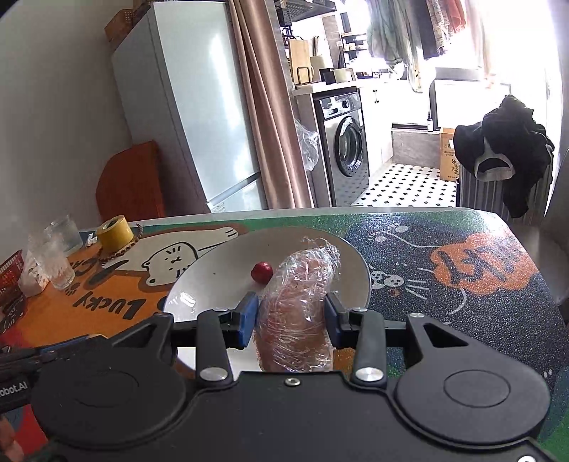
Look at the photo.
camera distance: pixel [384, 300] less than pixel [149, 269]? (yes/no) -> yes
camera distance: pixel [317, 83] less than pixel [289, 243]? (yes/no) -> no
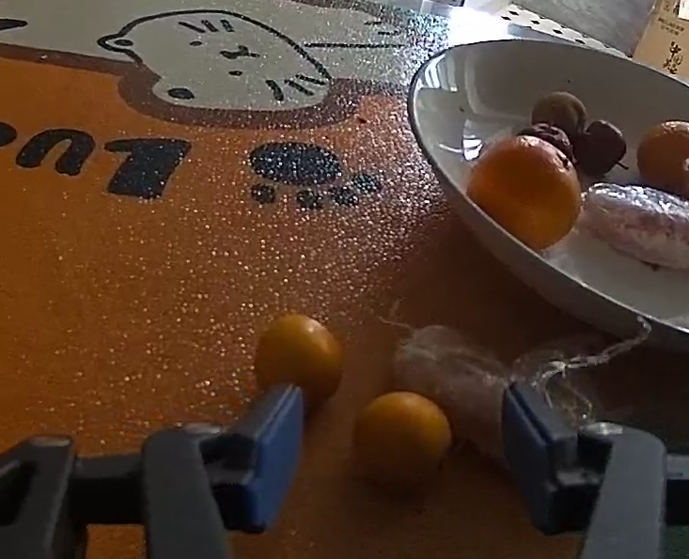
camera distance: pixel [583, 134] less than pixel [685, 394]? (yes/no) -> no
